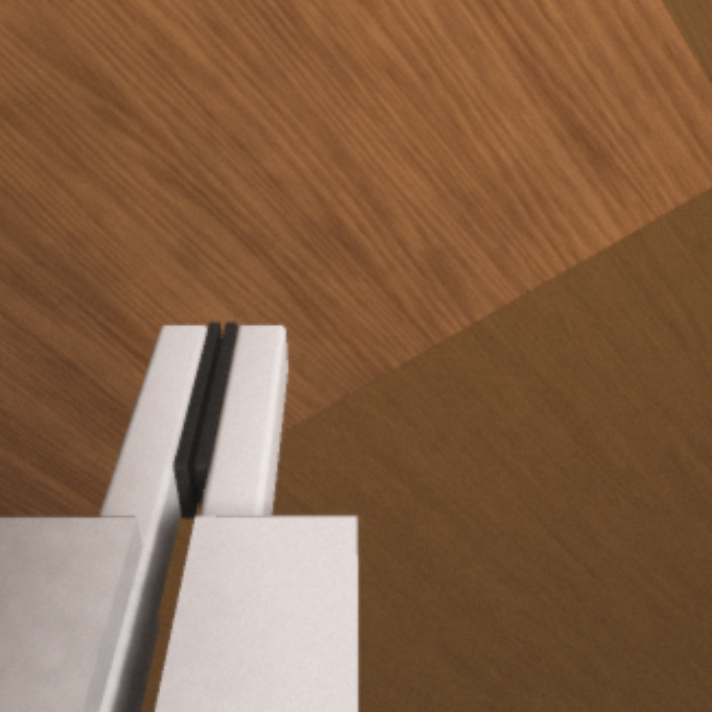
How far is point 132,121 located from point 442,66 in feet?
0.460

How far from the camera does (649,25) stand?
0.335m

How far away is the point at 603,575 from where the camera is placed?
1746mm

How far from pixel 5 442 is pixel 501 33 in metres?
0.366

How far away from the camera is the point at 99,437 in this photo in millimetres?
503

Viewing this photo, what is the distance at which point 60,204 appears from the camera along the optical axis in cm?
39.9

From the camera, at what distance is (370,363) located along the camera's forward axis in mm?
460

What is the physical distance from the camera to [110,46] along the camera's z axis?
0.347 m

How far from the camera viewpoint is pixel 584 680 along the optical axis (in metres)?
2.000

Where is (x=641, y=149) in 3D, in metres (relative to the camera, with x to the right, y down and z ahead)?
(0.129, -0.094, 0.372)

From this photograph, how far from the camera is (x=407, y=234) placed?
0.405 metres

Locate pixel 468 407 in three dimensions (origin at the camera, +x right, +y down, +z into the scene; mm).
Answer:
(192, 86, 1451)

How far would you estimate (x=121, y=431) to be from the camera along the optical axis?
1.637 ft

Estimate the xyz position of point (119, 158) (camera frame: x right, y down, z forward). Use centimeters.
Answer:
(-10.9, -9.1, 38.2)
